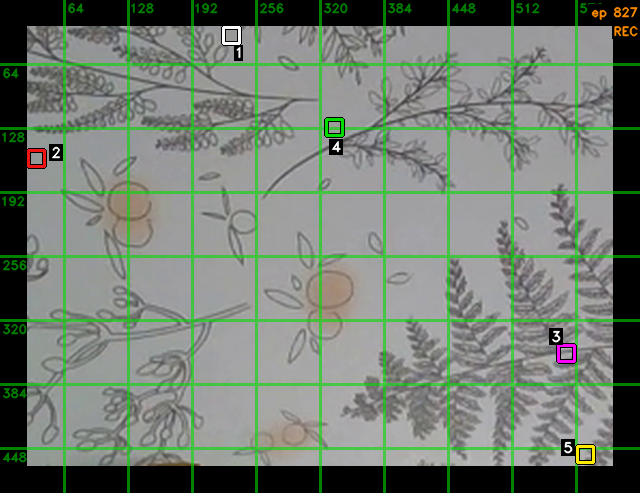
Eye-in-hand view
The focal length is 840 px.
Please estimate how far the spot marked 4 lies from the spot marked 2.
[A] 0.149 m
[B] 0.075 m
B
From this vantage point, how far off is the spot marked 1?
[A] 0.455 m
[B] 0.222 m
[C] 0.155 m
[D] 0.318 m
B
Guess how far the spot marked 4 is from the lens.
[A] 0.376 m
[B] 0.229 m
B
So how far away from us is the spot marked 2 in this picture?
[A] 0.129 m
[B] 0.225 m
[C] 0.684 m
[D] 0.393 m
B
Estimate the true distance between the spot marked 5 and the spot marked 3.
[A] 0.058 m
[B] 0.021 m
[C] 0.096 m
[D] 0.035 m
D
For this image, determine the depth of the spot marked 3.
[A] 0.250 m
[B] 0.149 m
A
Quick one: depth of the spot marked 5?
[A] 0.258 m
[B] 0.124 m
A
